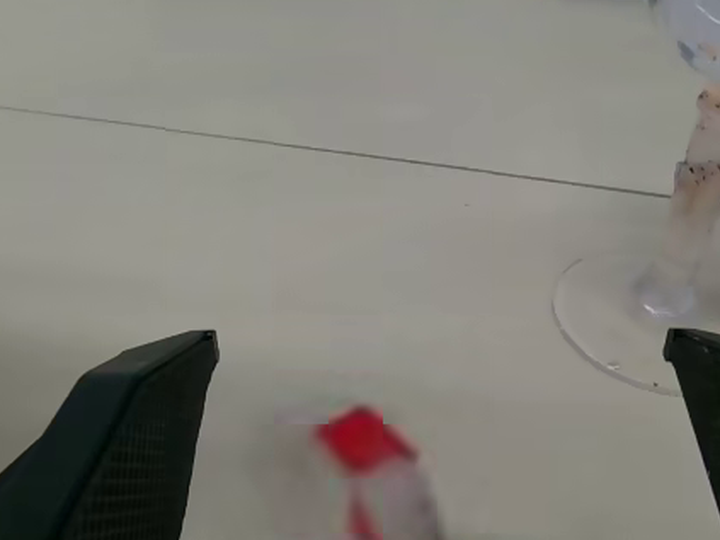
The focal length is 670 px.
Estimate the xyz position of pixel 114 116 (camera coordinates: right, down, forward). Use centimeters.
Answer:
(-11.6, -7.3, 31.9)

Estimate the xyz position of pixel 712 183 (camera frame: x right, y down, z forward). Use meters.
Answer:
(0.101, -0.025, 0.186)

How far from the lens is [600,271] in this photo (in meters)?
0.235

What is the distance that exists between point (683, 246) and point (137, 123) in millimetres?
241

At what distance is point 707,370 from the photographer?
9.0cm

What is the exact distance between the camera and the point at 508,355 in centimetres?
20.3

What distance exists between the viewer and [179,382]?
0.086 meters

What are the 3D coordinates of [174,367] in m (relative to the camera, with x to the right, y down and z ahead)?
(-0.023, 0.012, 0.084)

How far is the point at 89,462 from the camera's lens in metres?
0.063

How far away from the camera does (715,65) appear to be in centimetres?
16.5

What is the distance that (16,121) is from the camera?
1.032 feet

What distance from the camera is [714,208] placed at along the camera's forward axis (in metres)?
0.191

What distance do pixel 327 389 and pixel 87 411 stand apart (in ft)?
0.394

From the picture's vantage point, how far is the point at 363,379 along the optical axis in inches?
7.55
